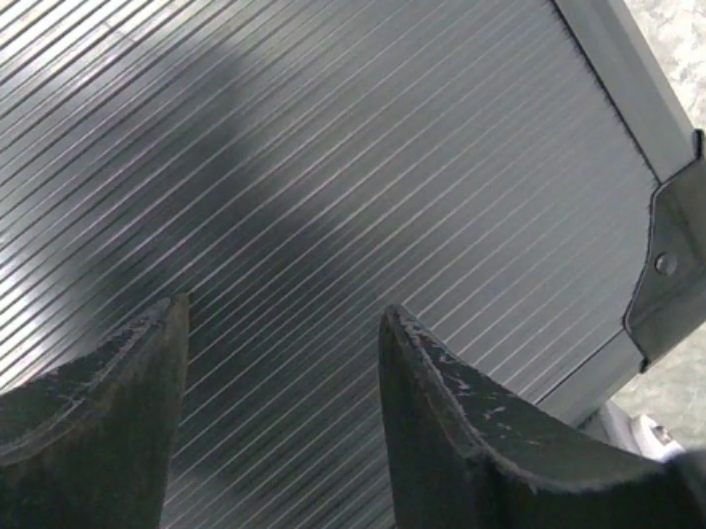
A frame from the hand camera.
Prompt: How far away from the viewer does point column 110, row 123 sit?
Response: 0.136 m

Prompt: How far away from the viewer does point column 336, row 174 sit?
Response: 0.152 m

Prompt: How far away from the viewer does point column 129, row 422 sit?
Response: 0.101 m

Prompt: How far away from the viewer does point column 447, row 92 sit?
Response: 0.155 m

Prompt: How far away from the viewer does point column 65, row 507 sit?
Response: 0.076 m

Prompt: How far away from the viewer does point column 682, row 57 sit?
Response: 0.285 m

